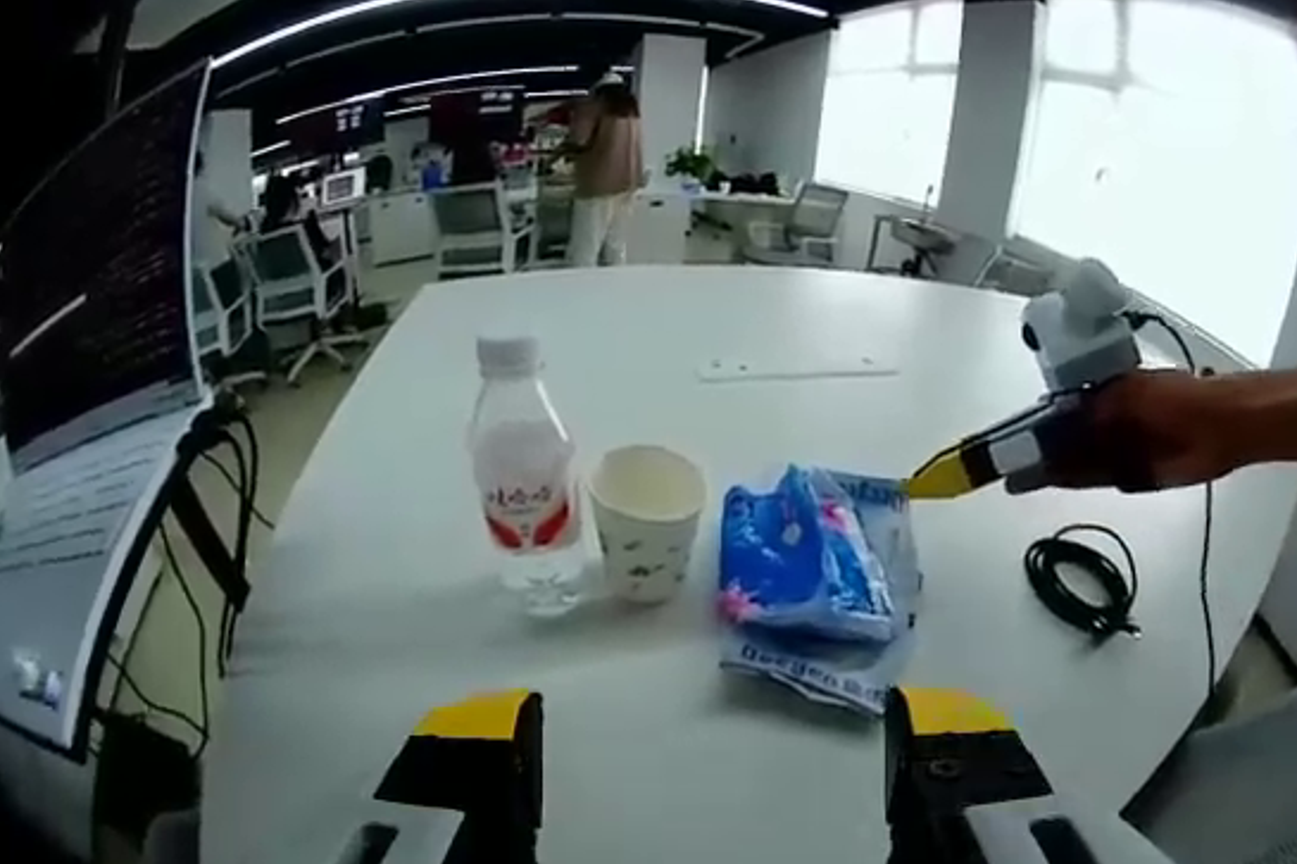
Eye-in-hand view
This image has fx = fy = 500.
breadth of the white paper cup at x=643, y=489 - 5.6cm
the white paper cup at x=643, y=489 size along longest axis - 9.4cm
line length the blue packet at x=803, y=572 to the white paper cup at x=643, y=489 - 10.8cm
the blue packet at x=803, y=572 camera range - 29.8cm
